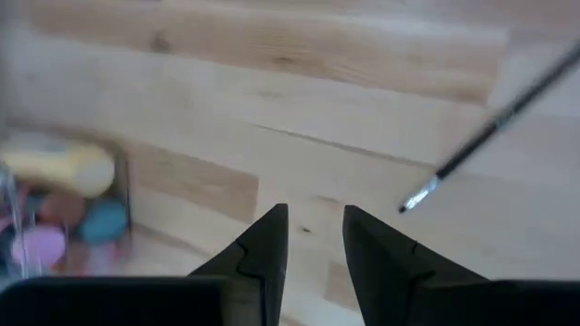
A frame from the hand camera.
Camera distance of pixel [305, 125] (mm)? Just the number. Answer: 231
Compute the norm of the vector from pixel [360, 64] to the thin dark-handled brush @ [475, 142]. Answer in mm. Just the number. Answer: 90
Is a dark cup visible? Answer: no
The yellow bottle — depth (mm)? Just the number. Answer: 277
